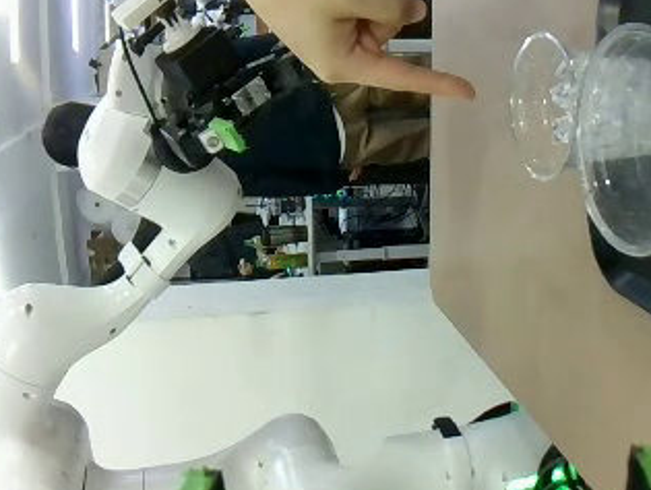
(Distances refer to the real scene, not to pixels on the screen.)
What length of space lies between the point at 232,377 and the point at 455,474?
1.137 m

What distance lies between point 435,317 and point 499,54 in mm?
1335

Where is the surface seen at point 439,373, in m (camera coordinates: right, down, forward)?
(0.319, 0.362, 2.057)

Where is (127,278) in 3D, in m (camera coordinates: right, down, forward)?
(-0.215, 0.036, 0.784)

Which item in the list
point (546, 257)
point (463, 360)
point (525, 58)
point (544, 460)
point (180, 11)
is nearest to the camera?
point (525, 58)

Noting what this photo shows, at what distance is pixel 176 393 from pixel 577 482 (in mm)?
1305

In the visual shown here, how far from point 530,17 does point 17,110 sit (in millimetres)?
4806

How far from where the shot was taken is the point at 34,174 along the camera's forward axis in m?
5.105

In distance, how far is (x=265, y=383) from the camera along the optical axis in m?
1.958

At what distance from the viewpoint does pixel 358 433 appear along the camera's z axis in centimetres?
204.9

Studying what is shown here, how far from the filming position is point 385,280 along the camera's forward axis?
2.125 metres

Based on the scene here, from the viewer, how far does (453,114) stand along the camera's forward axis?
0.900 m

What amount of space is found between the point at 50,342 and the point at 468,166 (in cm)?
51.2

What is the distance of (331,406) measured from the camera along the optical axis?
2011 millimetres

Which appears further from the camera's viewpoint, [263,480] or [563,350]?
[263,480]

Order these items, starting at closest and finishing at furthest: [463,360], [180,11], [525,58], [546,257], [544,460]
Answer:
[525,58]
[180,11]
[546,257]
[544,460]
[463,360]

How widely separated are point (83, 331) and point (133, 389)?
1189 mm

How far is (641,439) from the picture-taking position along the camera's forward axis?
527 millimetres

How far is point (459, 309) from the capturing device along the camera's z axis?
36.31 inches

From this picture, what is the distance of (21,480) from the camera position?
0.730m

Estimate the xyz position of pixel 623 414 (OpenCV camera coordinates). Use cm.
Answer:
(23.9, 13.8, 55.7)

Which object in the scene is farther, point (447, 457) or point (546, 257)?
point (447, 457)

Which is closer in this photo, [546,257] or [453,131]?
[546,257]
